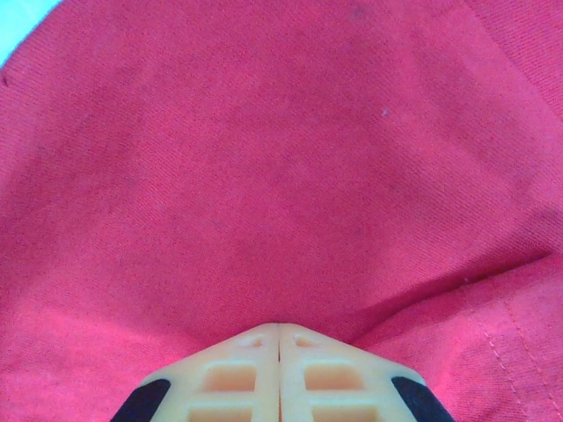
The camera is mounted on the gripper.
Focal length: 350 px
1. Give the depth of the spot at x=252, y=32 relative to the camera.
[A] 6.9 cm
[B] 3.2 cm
A
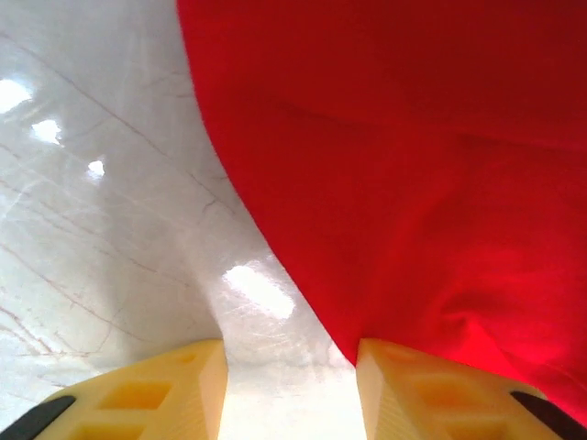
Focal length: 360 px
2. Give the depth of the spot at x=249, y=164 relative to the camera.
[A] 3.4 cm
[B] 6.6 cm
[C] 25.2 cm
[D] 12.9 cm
B
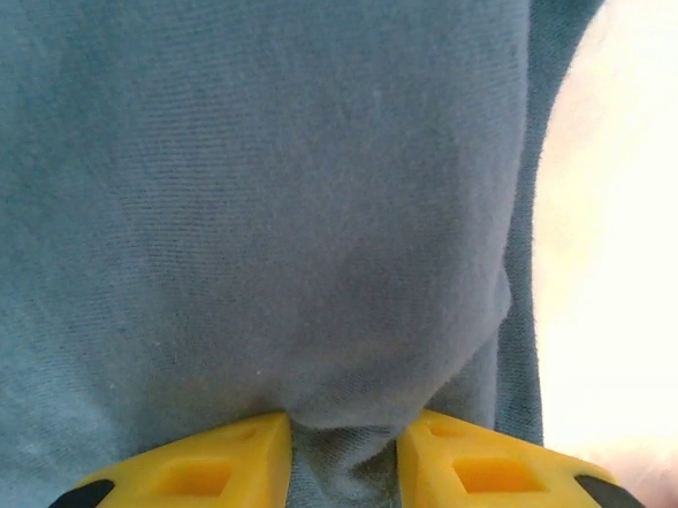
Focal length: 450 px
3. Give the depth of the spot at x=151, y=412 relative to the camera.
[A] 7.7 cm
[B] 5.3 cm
A
